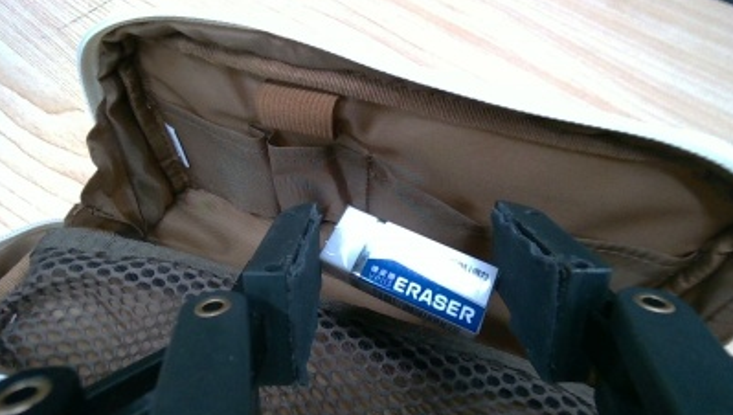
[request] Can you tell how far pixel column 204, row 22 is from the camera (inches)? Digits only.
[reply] 4.2
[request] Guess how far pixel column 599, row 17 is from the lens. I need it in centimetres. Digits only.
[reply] 27.1
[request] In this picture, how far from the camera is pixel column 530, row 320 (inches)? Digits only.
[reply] 3.1
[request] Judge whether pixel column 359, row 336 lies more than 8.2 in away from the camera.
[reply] No.
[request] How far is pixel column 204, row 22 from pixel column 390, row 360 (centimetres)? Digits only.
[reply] 10.2
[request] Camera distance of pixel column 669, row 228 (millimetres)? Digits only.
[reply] 114
